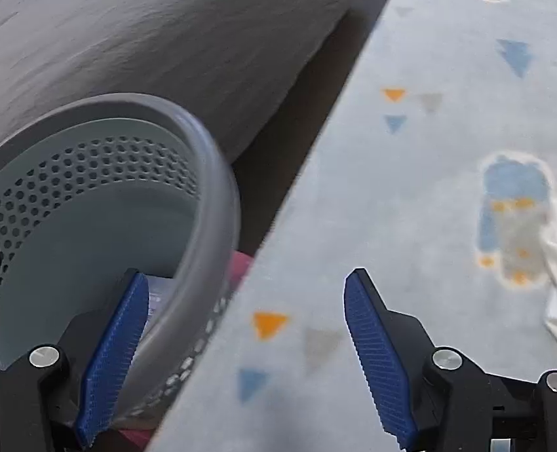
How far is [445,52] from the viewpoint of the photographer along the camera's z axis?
0.909ft

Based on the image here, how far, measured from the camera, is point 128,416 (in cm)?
17.3

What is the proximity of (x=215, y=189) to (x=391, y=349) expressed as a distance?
0.489 ft

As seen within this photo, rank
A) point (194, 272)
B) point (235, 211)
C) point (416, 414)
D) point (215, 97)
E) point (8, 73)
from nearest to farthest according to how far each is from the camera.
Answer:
point (416, 414) < point (194, 272) < point (235, 211) < point (8, 73) < point (215, 97)

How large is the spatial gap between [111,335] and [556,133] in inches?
10.75

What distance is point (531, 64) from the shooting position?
0.26 metres

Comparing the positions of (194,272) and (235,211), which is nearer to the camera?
(194,272)

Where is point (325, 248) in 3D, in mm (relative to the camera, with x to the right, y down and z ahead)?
(24, 12, 204)

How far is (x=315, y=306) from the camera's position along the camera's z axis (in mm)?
188

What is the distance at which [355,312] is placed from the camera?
11.3 centimetres

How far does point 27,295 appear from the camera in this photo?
1.113ft

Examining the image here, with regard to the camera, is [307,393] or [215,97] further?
[215,97]

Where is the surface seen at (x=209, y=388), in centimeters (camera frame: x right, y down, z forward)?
(-3.0, 7.5, 17.2)

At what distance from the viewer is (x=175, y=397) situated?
17.6cm

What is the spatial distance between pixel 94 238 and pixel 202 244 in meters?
0.25

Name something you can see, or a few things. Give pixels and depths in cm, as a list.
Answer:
- tabletop (474, 35): 28.6 cm

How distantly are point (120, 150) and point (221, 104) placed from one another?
0.23 metres

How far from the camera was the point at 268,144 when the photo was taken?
88.9cm
